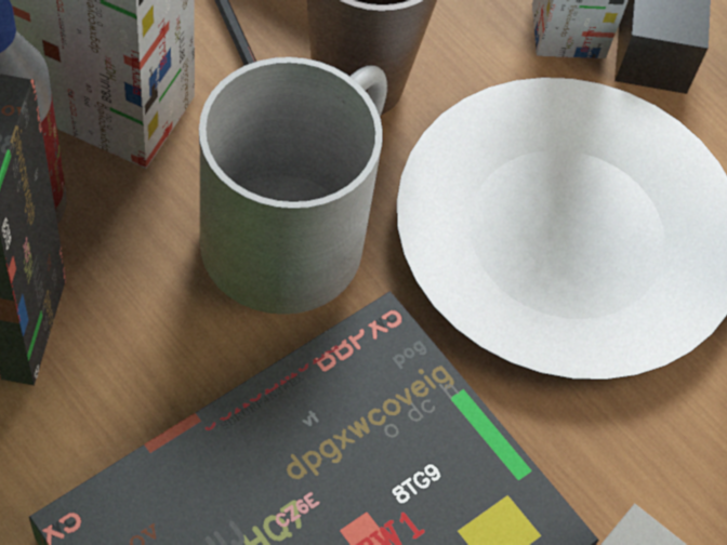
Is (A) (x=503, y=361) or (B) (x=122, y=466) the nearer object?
(B) (x=122, y=466)

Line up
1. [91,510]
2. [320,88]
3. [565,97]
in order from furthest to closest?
[565,97]
[320,88]
[91,510]

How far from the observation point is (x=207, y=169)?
0.709 metres

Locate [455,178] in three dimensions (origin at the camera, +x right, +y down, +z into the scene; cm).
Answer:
(5.1, -5.1, 82.4)

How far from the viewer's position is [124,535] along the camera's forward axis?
26.94 inches

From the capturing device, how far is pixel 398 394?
0.733 meters

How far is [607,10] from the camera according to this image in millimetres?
848

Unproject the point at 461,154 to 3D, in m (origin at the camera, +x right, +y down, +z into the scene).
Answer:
(0.054, -0.065, 0.830)

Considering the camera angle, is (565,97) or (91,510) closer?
(91,510)

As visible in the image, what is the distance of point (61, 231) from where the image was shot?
2.609 ft

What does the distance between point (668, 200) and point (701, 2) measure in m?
0.119

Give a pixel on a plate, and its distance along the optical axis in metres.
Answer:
(571, 228), 0.821 metres

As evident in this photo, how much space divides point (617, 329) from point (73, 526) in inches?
11.67

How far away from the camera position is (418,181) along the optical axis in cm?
81.4

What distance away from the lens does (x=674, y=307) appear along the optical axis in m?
0.794

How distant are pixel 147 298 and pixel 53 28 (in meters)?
0.145

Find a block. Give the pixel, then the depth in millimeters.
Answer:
[662, 43], 845 millimeters

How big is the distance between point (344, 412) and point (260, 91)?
0.165 m

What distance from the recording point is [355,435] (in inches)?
28.33

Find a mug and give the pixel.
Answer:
(288, 158)
